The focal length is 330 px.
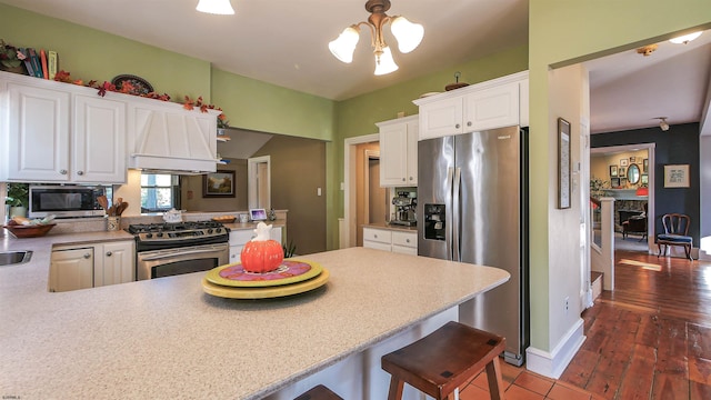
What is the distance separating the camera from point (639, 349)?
2.58 metres

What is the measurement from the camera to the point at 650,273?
16.2 feet

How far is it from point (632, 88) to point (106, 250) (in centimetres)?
597

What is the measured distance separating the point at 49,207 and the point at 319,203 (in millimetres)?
3059

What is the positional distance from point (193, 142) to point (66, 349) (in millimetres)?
2875

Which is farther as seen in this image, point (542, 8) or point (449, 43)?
point (449, 43)

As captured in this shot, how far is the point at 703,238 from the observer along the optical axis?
597 centimetres

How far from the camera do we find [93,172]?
278 cm

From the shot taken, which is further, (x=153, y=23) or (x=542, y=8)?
(x=153, y=23)

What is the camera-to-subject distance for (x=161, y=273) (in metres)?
2.77

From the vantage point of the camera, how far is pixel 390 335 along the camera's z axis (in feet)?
2.71

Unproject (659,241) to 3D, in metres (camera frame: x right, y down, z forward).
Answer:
(5.57, 0.76, 6.01)

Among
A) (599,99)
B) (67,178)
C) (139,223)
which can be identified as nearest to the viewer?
(67,178)

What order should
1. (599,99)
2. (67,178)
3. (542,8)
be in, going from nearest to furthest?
(542,8)
(67,178)
(599,99)

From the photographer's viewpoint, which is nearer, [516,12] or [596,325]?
[516,12]

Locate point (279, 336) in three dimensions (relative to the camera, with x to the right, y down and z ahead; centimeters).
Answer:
(-18, 33, 79)

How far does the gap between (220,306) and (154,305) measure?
20 cm

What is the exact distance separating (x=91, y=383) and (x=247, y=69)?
3.64m

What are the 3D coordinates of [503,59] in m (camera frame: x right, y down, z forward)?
(1.42, -1.35, 3.14)

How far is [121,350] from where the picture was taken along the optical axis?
709 millimetres

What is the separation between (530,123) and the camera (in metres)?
2.29

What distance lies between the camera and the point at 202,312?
0.94 m

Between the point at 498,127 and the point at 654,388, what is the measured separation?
196cm
